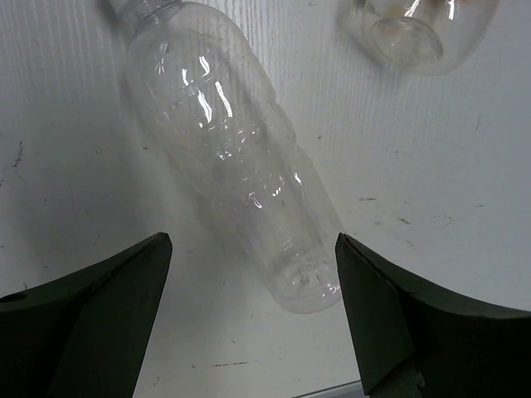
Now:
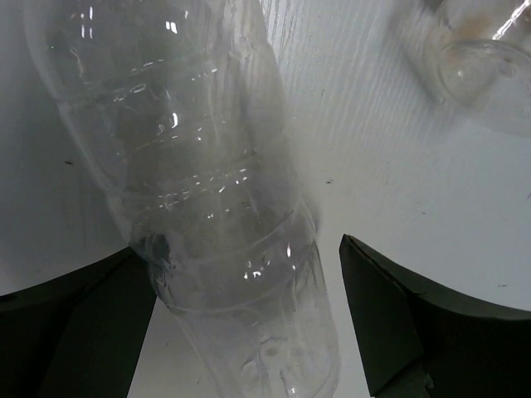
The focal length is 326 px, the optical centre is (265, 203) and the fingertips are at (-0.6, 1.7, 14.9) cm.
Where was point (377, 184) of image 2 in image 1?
[355, 134]
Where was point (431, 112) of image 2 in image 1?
[381, 75]
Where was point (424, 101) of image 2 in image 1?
[374, 69]
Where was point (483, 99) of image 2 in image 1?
[416, 60]
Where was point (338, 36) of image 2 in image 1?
[304, 35]
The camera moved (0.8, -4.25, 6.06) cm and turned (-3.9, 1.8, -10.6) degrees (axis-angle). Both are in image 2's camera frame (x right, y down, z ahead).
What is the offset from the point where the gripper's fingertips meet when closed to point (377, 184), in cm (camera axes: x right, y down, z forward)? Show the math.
In image 1: (355, 134)
Lens distortion: small
With the camera's turn undone = (355, 134) rotated by (3.9, -1.8, 10.6) degrees = (359, 128)
Shift in y = 128 - 184 = -56 px
Pixels from centre = 128 - 203 = -75 px
Depth = (focal length * move down - pixels from centre * move ahead) / shift = (326 * (-4.25) - (-75) * 6.06) / (-56) = (-1385.5 - (-454.5)) / (-56) = -931 / (-56) = 16.6 cm
Right of the camera = (x - centre x) * depth / focal length = (377 - 265) * 16.6 / 326 = 5.7 cm
Down from the camera = (y - centre y) * depth / focal length = (184 - 203) * 16.6 / 326 = -1.0 cm
From the fingertips = (right, down, depth) - fingertips = (5.7, -1.0, 16.6) - (-0.6, 1.7, 14.9) = (6.3, -2.7, 1.7) cm
Is that point where the fingertips would close? no
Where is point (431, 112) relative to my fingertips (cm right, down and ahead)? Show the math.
In image 1: (381, 75)
Lens distortion: small
With the camera's turn undone = (381, 75) rotated by (3.9, -1.8, 10.6) degrees = (396, 74)
Shift in y = 74 - 112 = -38 px
Pixels from centre = 74 - 203 = -129 px
Depth = (focal length * move down - pixels from centre * move ahead) / shift = (326 * (-4.25) - (-129) * 6.06) / (-38) = (-1385.5 - (-781.74)) / (-38) = -603.76 / (-38) = 15.9 cm
Right of the camera = (x - centre x) * depth / focal length = (431 - 265) * 15.9 / 326 = 8.1 cm
Down from the camera = (y - centre y) * depth / focal length = (112 - 203) * 15.9 / 326 = -4.4 cm
From the fingertips = (right, down, depth) - fingertips = (8.1, -4.4, 15.9) - (-0.6, 1.7, 14.9) = (8.7, -6.1, 1.0) cm
Is that point where the fingertips would close? no
